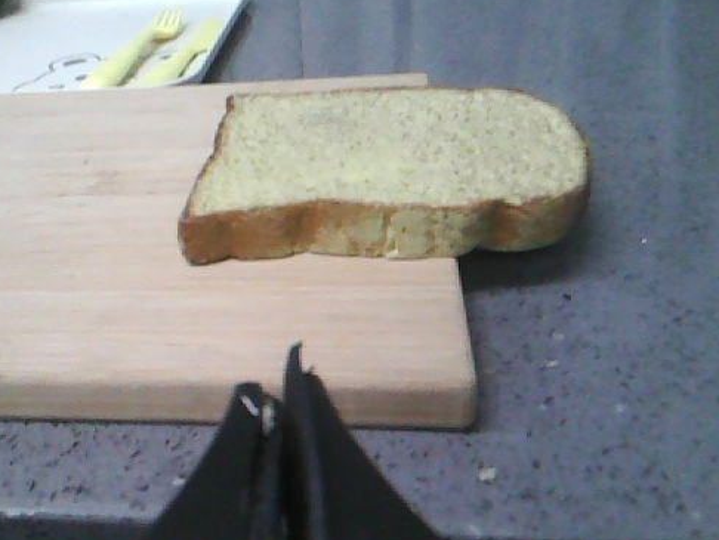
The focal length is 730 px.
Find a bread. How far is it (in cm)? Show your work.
Pixel: (394, 172)
Endpoints: (197, 178), (587, 167)
Size in the image = √((587 − 197)² + (178 − 167)²) = 390 px
True size ≈ 13.9 cm
Distance = focal length × true size / size in the image = 730 × 13.9 / 390 = 26.0 cm
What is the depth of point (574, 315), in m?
0.237
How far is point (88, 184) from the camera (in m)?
0.314
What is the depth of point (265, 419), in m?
0.098
